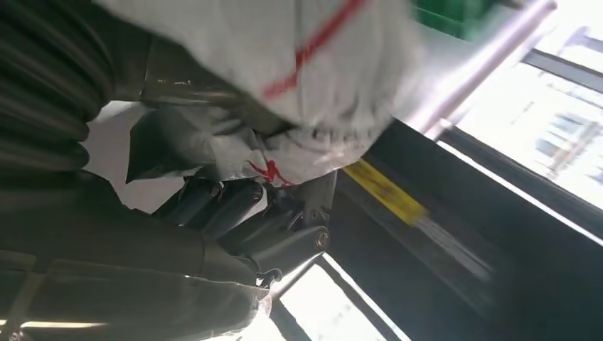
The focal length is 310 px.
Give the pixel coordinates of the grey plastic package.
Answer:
(284, 85)

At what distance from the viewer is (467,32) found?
0.45 metres
